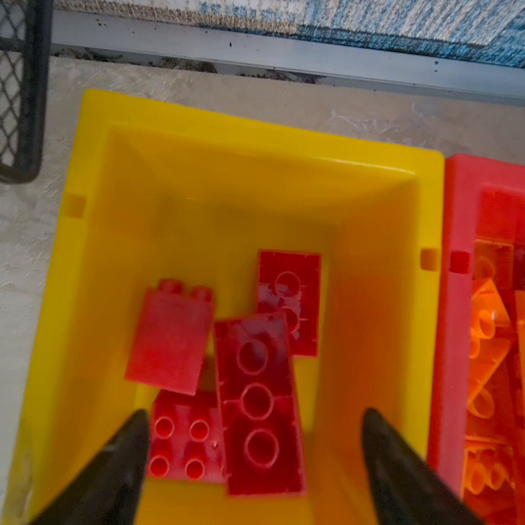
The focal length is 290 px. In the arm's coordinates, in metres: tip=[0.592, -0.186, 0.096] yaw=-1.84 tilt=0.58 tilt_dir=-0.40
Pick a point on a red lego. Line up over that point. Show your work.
Red lego: at (289, 272)
Going straight down, the gripper lands at: (244, 389)
Error right in the image ≈ 0.023 m
Error up in the image ≈ 0.048 m
Image right, in the arm's axes = (cos(yaw), sin(yaw)) = (cos(-1.84), sin(-1.84)) = (-0.266, -0.964)
Image up, in the arm's axes = (-sin(yaw), cos(yaw)) = (0.964, -0.266)
Move = error right × image right + error up × image up = 0.023 × (-0.266, -0.964) + 0.048 × (0.964, -0.266) = (0.040, -0.035) m
Goal = tip + move = (0.592, -0.186) + (0.040, -0.035) = (0.632, -0.221) m
Length of the move = √(0.040² + (-0.035)²) = 0.053 m
Already lined up (within 0.02 m)? 0.053 ≥ 0.02, so no
